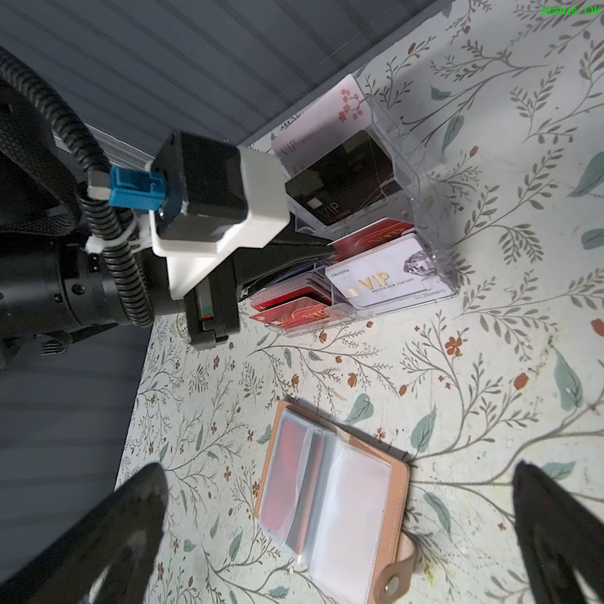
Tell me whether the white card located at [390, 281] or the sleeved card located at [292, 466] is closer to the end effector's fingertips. Nearer: the white card
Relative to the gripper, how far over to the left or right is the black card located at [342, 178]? Should be 4 mm to the right.
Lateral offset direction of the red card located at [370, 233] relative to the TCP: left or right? right
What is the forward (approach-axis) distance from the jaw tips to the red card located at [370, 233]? Close to 179 mm.
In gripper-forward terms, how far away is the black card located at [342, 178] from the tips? Around 201 mm forward.
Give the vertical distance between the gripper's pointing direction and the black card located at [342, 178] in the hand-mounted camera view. Just 36 mm up.
